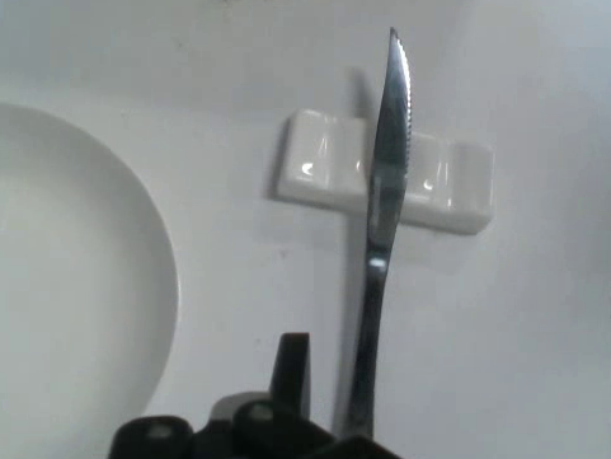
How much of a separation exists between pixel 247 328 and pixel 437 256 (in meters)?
0.102

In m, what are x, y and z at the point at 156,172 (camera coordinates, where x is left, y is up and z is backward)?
(0.073, 0.028, -0.381)

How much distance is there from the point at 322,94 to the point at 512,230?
0.396 feet

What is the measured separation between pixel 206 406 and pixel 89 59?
18.1cm

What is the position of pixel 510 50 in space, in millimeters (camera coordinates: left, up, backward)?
(-111, 97, -414)

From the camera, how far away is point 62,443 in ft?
1.115

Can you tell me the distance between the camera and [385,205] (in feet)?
1.196

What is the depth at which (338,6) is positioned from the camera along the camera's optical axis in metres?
0.410

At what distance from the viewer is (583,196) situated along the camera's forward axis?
0.399 m

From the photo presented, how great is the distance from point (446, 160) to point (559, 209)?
0.227 ft

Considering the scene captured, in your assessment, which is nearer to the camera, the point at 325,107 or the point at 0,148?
the point at 0,148

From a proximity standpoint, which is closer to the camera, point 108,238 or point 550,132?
point 108,238

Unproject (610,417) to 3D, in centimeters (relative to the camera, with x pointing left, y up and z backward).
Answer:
(-15.0, -9.2, -37.5)

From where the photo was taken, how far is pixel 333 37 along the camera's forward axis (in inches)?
15.97

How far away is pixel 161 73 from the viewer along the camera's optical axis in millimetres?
392

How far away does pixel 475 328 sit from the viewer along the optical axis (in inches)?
14.90

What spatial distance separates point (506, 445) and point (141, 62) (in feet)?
0.855

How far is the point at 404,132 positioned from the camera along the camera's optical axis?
36.4 centimetres

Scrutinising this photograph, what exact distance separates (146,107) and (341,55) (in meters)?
0.104

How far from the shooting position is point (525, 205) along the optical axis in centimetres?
39.5

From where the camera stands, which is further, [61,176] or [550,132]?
[550,132]
